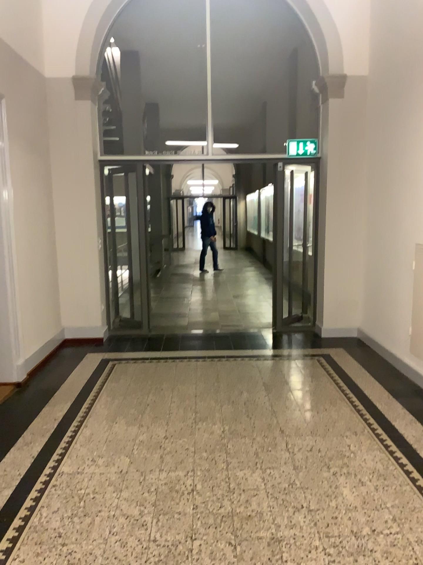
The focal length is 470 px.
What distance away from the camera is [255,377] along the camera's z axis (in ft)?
14.1

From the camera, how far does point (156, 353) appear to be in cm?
493

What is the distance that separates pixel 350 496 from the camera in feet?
8.21

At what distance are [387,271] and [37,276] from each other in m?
3.55

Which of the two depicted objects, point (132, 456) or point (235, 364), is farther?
point (235, 364)

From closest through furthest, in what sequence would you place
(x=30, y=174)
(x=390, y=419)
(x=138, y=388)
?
(x=390, y=419)
(x=138, y=388)
(x=30, y=174)

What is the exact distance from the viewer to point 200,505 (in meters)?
2.44

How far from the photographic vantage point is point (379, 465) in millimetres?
2809

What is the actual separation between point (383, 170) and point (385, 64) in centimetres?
105

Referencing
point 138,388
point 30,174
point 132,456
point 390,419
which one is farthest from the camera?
point 30,174

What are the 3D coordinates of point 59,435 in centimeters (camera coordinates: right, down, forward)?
(-104, 109, 322)

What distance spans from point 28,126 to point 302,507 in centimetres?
409

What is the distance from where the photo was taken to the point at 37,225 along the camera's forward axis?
482cm

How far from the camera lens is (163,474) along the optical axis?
272 centimetres

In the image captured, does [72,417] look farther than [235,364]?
No

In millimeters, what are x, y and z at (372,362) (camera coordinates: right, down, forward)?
(1602, 847, 4648)

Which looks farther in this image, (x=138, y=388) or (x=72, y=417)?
(x=138, y=388)

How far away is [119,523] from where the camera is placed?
2312mm

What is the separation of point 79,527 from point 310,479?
50.0 inches

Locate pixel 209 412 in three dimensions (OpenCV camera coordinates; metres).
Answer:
(-0.01, 1.03, 3.55)

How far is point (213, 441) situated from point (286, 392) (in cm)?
103

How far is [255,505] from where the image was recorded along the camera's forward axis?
2.44 meters

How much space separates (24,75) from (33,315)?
7.47 feet
